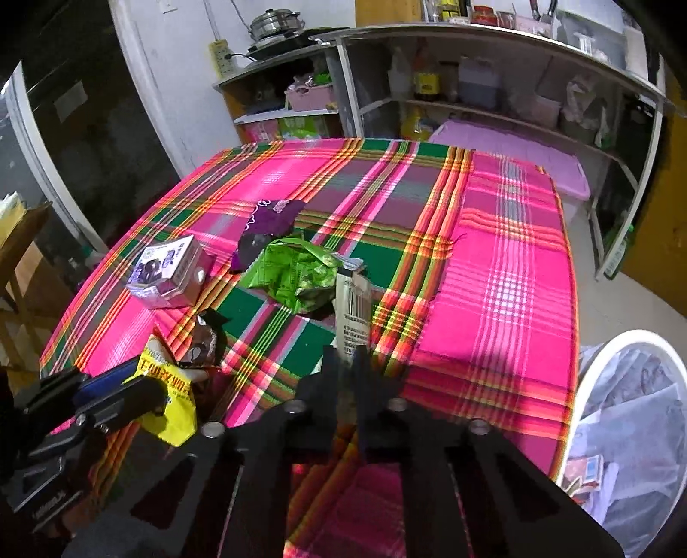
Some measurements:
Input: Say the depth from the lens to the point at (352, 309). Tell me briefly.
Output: Around 134 millimetres.
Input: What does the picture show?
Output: Black grippers reach over a cloth-covered table scattered with crumpled wrappers and a small box, with a lined bin to the right and shelves behind.
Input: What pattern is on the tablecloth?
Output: It has a multicoloured plaid pattern.
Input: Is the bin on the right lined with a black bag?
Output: No, the bag lining the bin is pale and translucent.
